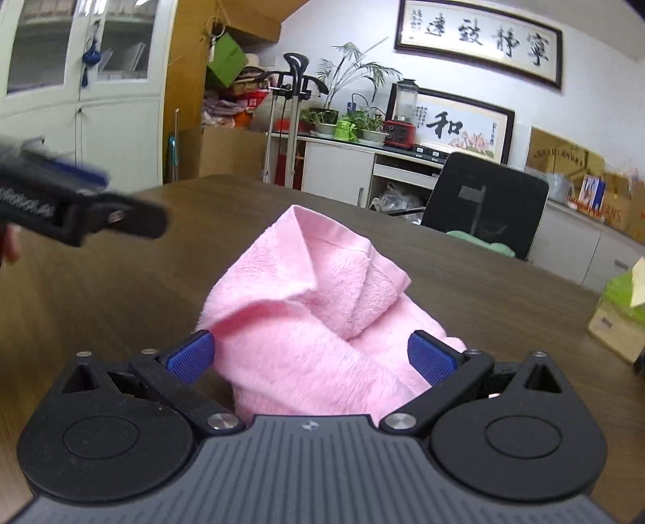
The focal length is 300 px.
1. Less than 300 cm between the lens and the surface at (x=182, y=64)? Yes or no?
yes
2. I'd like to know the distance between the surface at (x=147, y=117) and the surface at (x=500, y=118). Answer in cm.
193.5 cm
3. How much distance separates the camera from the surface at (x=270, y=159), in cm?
164.0 cm
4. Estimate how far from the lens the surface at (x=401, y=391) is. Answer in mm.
141 mm
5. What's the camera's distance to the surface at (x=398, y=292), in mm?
240 mm
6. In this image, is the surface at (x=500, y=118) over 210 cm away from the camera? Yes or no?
no
